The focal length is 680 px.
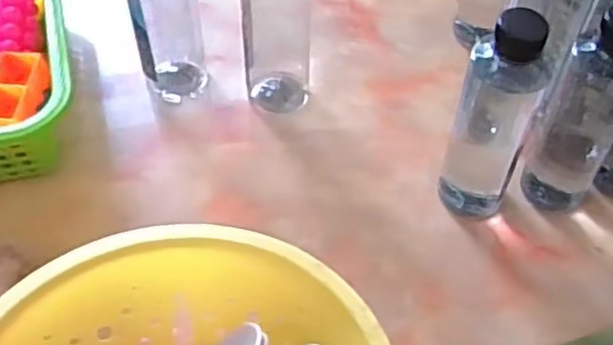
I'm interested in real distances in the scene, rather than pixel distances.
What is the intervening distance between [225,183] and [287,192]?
0.160 ft

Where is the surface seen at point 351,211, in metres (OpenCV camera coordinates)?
(0.037, 0.031, 0.531)

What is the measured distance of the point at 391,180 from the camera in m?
0.553

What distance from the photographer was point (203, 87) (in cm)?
61.8

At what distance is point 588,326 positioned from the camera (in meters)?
0.462

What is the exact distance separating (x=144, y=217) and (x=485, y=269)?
0.845ft

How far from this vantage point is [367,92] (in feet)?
2.034

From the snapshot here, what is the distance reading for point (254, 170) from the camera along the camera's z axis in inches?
21.95

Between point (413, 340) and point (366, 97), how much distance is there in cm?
23.9

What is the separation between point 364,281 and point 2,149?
10.57 inches

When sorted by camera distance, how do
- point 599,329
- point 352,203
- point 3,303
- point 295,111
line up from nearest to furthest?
point 3,303 < point 599,329 < point 352,203 < point 295,111

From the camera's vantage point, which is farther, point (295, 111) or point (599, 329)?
point (295, 111)

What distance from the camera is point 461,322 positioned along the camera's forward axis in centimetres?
46.9

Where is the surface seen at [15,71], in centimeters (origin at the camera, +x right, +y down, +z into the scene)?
(-21.0, -7.2, 53.8)

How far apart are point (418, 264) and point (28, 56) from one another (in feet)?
1.065

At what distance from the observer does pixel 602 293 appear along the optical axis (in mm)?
481

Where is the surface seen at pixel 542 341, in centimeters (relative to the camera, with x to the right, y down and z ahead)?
(16.6, 11.9, 45.7)

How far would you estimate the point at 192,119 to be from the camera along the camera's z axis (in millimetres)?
597

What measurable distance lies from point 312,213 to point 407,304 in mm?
104

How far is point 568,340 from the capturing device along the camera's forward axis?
457mm

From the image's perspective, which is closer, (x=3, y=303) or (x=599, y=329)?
(x=3, y=303)

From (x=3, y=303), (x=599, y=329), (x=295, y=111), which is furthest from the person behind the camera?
(x=295, y=111)
